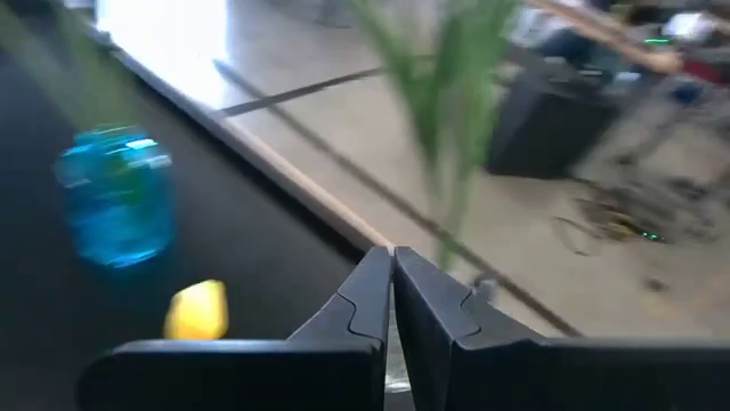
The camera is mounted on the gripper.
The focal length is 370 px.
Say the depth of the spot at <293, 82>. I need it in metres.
About 2.286 metres
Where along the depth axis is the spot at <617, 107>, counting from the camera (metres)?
About 2.064 metres
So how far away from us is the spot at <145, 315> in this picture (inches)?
About 11.0 inches
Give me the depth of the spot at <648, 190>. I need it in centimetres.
About 263.9 centimetres
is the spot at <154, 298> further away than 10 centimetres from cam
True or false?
True
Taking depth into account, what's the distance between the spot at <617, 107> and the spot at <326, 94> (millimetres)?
About 1677 millimetres
